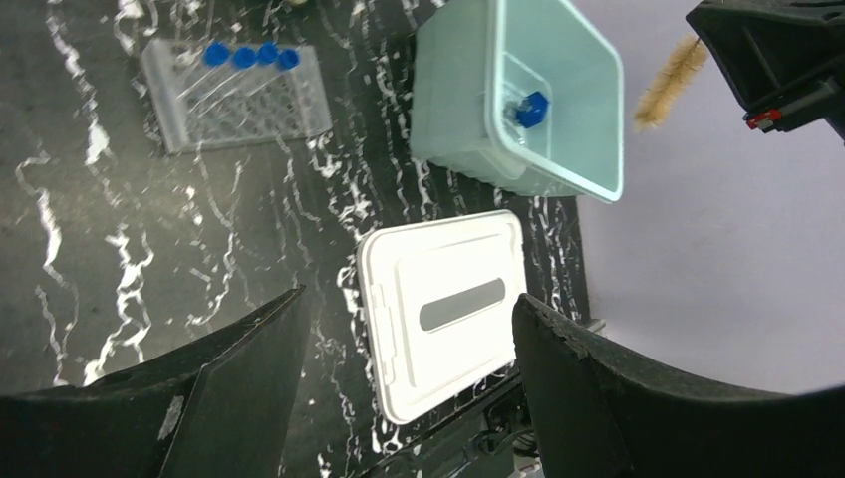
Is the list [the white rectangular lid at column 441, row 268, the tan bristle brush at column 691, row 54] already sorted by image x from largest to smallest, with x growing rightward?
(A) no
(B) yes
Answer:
A
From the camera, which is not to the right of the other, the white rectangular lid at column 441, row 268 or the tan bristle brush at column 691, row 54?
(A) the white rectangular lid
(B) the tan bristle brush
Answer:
A
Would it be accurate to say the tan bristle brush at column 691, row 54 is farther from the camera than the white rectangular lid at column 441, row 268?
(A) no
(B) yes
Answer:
A
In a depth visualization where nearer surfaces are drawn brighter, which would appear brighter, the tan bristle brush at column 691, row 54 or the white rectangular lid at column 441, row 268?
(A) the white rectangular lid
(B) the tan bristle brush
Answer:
B
